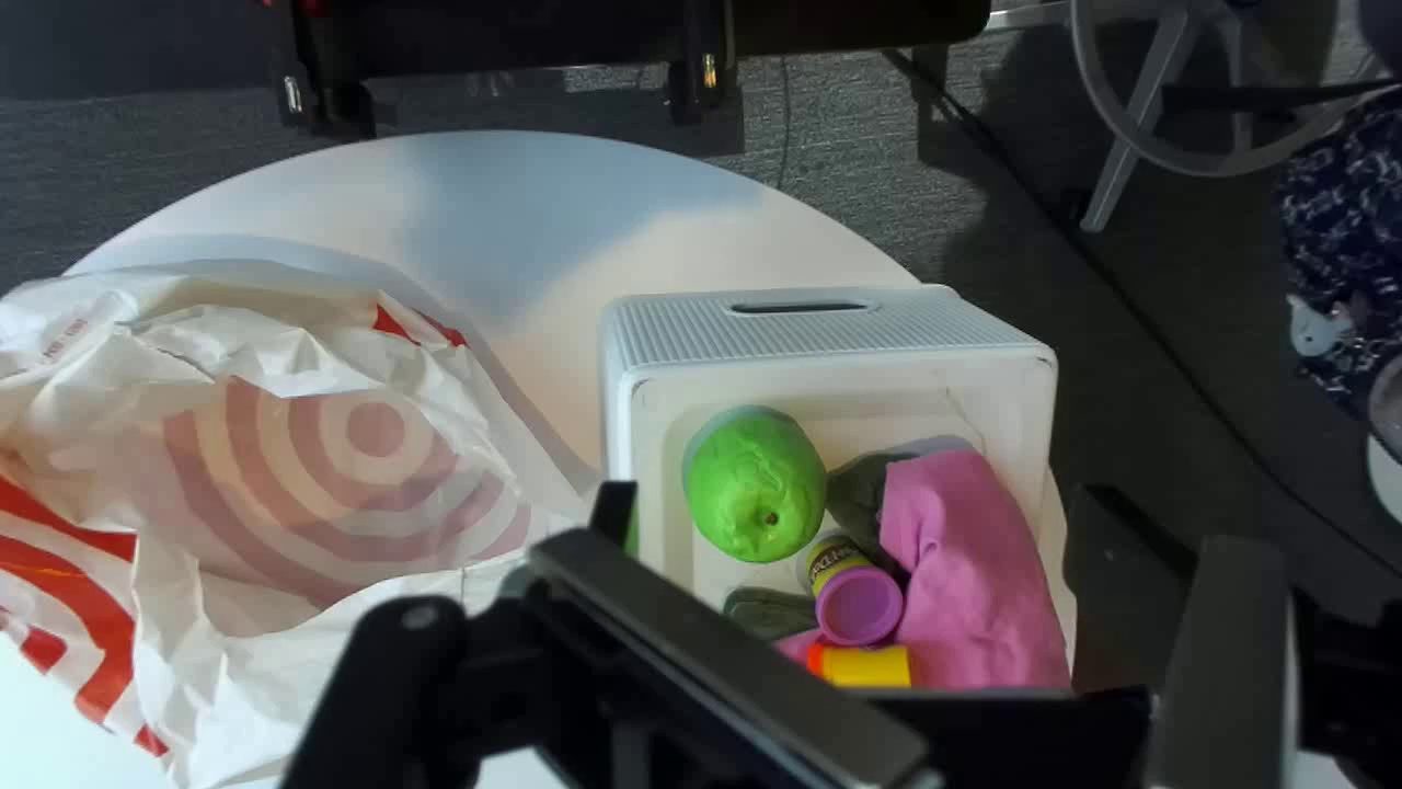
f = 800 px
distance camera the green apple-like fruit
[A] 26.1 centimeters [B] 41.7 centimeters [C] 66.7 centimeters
B
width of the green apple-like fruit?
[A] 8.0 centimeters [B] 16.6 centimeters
A
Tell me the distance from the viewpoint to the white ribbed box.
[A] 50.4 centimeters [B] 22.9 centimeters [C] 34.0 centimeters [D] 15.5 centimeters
A
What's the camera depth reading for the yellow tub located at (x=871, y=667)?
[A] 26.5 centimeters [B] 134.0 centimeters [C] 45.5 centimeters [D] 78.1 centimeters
C
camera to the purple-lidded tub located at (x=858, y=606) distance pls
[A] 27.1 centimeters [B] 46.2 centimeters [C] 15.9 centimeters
B
